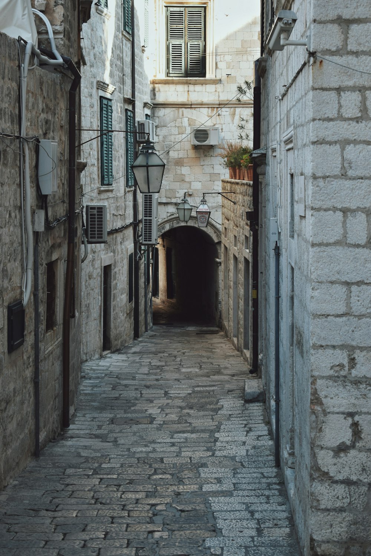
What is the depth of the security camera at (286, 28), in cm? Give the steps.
Edges: (266, 41), (309, 41)
Physical size: about 29.0 cm
Apparent size = 309 - 266 = 43 px
Focal length: about 710 px
Distance = focal length * physical size / apparent size = 710 * 29.0 / 43 = 478.8 cm
